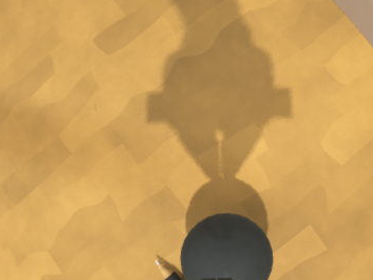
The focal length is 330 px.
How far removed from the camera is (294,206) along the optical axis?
0.754 ft

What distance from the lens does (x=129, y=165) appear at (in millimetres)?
252

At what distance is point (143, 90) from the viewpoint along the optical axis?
256 mm

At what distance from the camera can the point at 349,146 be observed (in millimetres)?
228

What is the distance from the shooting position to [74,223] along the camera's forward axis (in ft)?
0.836

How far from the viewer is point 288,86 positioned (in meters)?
0.240

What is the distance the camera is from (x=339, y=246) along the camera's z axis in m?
0.221

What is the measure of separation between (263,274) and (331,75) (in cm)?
16.0

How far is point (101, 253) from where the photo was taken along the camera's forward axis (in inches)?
9.80

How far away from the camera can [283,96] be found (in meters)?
0.239

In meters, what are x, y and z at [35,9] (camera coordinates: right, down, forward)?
(-0.151, -0.128, 0.282)

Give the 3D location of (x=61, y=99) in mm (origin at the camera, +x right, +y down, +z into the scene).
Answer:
(-109, -35, 267)

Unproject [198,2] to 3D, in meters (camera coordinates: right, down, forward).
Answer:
(0.007, -0.115, 0.257)
